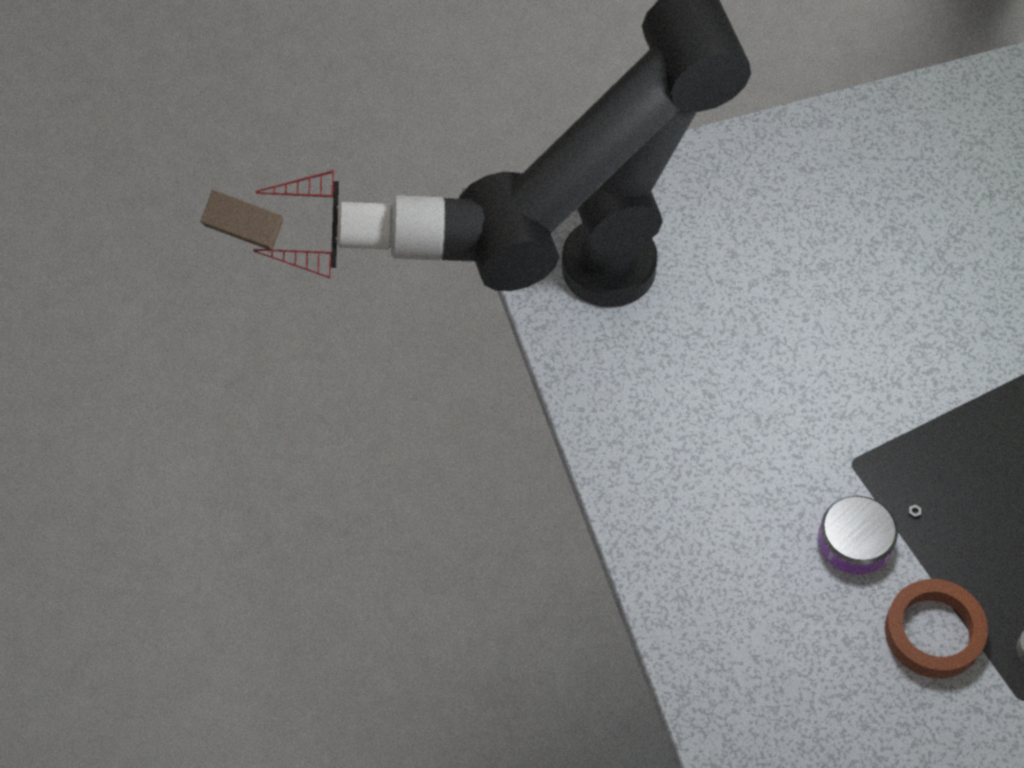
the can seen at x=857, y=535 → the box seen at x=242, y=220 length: 2.5 ft.
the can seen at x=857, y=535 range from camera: 6.5 ft.
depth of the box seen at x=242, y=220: 6.2 ft.
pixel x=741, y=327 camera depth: 7.1 ft.
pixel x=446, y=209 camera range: 6.3 ft.
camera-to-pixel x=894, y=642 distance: 6.3 ft.
